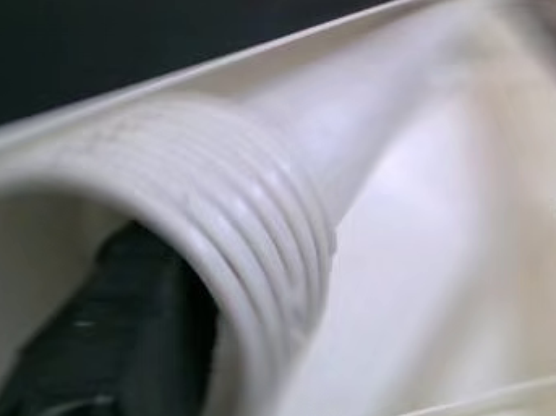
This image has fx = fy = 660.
the loose leg at (229, 191) z distance from camera	8 cm.
direct distance the spot at pixel (179, 271)–the loose leg at (229, 191)	1 cm.
Euclidean distance the spot at pixel (146, 174) to the spot at pixel (240, 185)	1 cm.
less depth (the spot at pixel (448, 301) vs the spot at pixel (109, 285))	The spot at pixel (109, 285).
depth to the spot at pixel (240, 185)	8 cm.
the spot at pixel (282, 264) camera range	8 cm.
viewer distance to the spot at pixel (146, 174)	8 cm.
